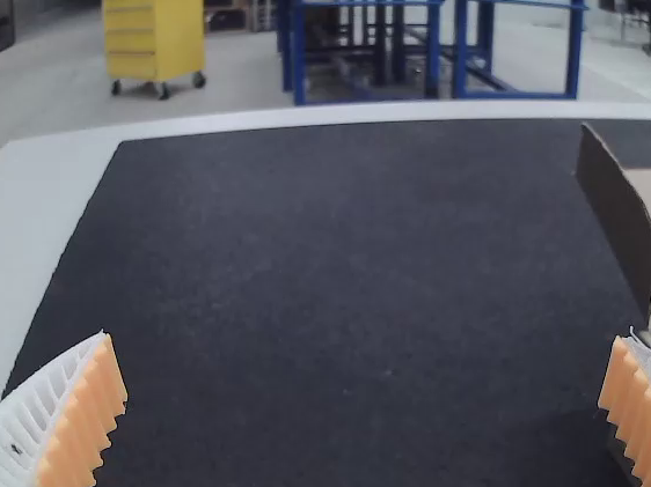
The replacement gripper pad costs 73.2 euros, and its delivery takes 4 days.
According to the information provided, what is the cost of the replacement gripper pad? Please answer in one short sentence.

The replacement gripper pad costs 73.2 euros.

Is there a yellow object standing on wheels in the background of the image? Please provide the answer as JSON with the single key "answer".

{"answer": "yes"}

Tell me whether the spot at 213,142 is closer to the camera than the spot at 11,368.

No

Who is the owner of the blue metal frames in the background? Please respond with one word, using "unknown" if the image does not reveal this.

Unknown

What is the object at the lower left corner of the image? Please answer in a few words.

A ribbed gripper finger

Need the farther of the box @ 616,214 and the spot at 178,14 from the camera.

The spot at 178,14

